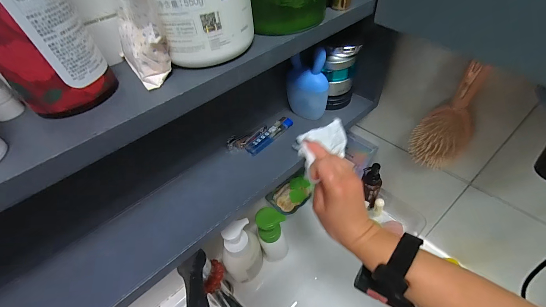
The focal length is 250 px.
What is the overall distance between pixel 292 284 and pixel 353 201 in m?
0.42

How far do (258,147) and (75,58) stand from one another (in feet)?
0.75

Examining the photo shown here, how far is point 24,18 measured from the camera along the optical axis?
0.14 meters

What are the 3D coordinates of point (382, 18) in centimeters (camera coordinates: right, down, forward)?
(17.3, -21.4, 39.3)

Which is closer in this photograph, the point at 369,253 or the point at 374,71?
the point at 369,253

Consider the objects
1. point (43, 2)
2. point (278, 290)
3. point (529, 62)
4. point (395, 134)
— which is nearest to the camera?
point (43, 2)

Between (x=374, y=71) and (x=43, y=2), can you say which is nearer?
(x=43, y=2)

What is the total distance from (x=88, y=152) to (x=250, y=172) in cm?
21.0

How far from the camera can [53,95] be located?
171 mm

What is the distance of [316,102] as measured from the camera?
380mm

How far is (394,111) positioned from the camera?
46.2 centimetres

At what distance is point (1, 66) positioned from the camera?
15.4cm

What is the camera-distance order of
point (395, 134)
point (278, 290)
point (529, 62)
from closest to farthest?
point (529, 62) < point (395, 134) < point (278, 290)

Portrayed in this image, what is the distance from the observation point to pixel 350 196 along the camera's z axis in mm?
299

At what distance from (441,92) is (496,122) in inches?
3.24

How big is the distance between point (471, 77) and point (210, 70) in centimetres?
32.1

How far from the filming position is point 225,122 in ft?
1.25

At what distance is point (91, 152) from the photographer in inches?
6.78

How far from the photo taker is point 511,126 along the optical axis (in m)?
0.33

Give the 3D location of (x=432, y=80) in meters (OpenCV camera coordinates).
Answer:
(0.247, -0.113, 0.385)

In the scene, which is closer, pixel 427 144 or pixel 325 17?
pixel 325 17

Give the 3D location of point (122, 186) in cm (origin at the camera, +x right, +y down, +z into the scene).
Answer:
(-18.3, 4.0, 30.3)

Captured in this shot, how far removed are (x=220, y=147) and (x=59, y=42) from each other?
232mm
